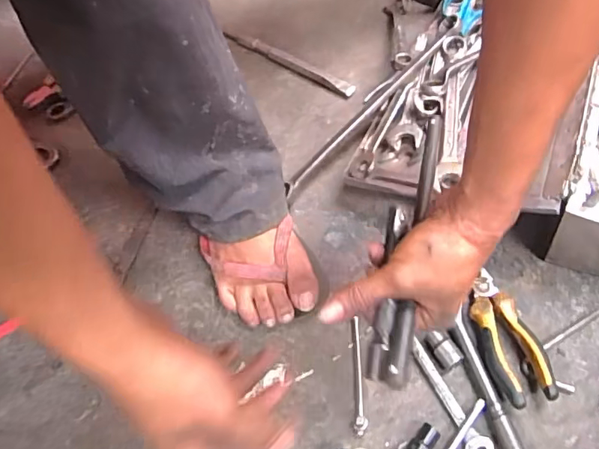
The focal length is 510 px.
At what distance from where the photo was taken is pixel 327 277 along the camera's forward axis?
574 mm

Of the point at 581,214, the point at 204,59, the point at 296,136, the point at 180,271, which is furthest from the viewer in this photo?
the point at 296,136

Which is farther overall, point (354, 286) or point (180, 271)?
point (180, 271)

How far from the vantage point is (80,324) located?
0.999ft

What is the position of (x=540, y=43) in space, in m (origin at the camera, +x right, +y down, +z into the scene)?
(0.130, -0.097, 0.252)

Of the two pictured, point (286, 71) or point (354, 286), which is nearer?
point (354, 286)

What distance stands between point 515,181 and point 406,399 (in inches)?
10.92

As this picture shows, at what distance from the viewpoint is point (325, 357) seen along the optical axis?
53.6 cm

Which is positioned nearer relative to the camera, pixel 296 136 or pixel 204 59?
pixel 204 59

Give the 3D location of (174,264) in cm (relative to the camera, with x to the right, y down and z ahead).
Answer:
(-13.6, 4.2, 61.8)

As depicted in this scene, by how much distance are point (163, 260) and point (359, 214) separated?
0.227 meters

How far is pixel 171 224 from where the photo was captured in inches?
25.52

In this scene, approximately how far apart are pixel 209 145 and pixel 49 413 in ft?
0.967

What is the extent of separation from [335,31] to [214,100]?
0.412m

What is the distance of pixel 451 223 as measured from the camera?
0.340 m

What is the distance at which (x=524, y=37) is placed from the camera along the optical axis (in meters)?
0.256

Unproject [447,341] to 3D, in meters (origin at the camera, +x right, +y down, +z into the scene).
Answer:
(0.146, 0.113, 0.502)

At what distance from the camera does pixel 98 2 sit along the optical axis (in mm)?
321

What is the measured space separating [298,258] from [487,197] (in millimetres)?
266

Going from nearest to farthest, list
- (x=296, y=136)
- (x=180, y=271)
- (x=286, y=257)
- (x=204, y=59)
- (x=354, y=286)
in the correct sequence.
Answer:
1. (x=354, y=286)
2. (x=204, y=59)
3. (x=286, y=257)
4. (x=180, y=271)
5. (x=296, y=136)

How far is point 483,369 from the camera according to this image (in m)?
0.495

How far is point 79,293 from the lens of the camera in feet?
0.996

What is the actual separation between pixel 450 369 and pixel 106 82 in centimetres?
39.1
